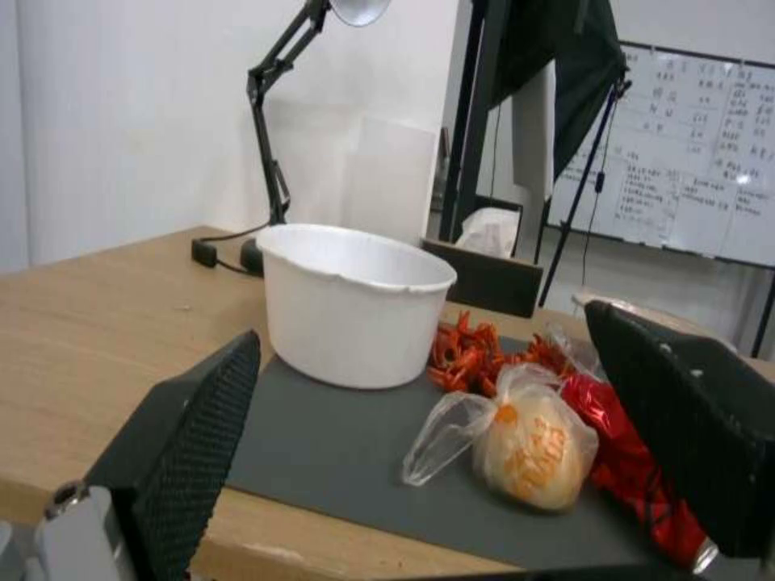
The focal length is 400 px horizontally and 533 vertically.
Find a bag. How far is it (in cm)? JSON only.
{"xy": [534, 449], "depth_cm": 27.3}
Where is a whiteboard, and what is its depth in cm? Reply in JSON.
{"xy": [690, 164], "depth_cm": 237.2}
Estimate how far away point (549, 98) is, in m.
1.19
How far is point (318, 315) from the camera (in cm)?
35.7
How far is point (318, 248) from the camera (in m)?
0.53
